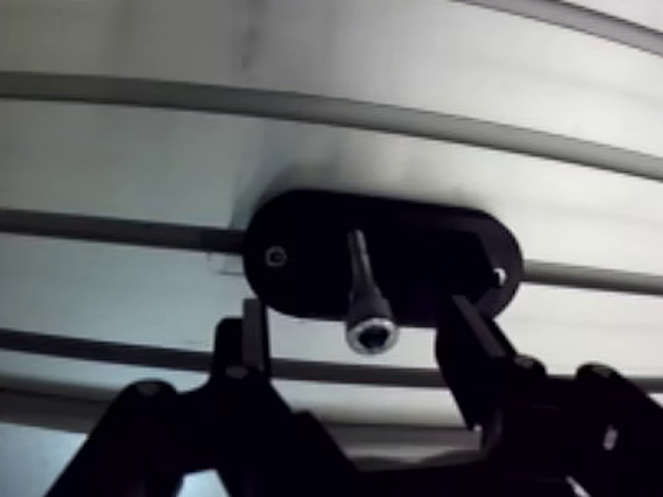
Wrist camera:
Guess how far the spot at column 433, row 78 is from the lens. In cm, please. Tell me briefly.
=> About 21.2 centimeters from the camera.
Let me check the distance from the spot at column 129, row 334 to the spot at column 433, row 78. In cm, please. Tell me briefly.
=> Roughly 14.6 centimeters.
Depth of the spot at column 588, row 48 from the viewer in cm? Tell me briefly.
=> Maybe 21.6 centimeters.
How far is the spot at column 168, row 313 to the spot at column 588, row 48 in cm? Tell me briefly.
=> That's roughly 18.7 centimeters.
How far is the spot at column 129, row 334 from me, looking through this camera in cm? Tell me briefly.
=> It's about 22.9 centimeters away.
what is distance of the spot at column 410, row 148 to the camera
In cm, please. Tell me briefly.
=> Around 22.1 centimeters.
